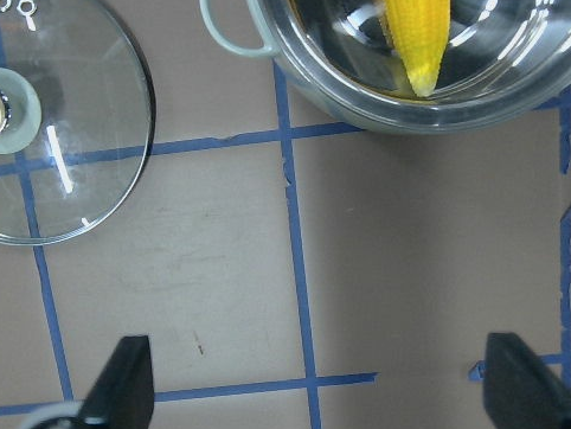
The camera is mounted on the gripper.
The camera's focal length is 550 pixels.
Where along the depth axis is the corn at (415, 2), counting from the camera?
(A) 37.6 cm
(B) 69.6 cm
(A)
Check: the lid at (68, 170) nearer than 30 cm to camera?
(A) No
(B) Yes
(A)
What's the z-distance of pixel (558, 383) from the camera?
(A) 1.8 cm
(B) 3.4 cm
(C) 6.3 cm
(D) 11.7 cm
(D)
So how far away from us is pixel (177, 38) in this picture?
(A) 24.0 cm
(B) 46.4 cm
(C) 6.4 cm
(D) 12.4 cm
(B)
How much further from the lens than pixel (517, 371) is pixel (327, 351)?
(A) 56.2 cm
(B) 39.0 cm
(B)
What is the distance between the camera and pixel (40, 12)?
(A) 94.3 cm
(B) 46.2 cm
(B)
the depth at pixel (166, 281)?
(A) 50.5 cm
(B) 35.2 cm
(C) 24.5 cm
(A)
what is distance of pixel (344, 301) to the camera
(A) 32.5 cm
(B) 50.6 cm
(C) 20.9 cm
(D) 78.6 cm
(B)
